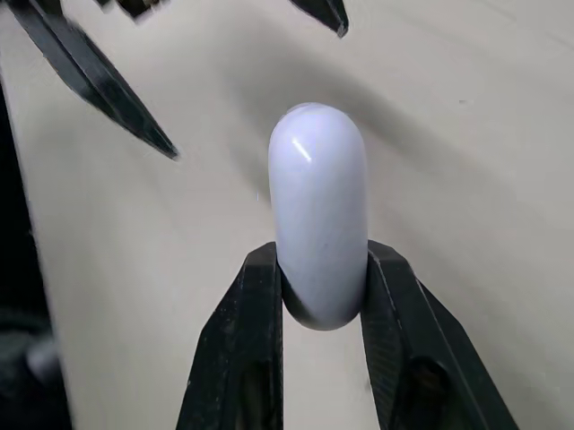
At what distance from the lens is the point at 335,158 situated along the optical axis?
6.7 centimetres

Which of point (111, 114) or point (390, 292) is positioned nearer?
point (390, 292)

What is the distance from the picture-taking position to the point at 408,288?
0.068 meters

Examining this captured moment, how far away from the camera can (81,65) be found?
0.361 feet

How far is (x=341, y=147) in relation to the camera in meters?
0.067

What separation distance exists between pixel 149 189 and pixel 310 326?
0.738 feet

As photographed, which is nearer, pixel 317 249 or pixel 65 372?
pixel 317 249

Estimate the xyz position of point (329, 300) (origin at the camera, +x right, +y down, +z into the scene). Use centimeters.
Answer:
(0.9, 1.8, 7.3)

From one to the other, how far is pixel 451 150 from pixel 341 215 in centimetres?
17.3

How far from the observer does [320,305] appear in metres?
0.074

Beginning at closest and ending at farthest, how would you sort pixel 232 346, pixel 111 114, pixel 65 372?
pixel 232 346, pixel 111 114, pixel 65 372

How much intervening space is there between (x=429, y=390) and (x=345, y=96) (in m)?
0.227

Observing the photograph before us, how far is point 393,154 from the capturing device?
0.731ft

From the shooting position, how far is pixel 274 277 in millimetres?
72

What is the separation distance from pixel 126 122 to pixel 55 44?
0.038 m

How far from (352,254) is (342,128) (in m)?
0.026

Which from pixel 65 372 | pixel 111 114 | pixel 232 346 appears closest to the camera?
pixel 232 346

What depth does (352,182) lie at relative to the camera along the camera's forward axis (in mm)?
69

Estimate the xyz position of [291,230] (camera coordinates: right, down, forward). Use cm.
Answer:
(0.1, 0.3, 7.3)

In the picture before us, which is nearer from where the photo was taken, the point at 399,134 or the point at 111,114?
the point at 111,114

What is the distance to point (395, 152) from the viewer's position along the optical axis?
22.3 cm

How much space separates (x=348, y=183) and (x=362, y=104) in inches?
7.76

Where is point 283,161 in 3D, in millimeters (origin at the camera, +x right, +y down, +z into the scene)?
(-1, -11, 70)
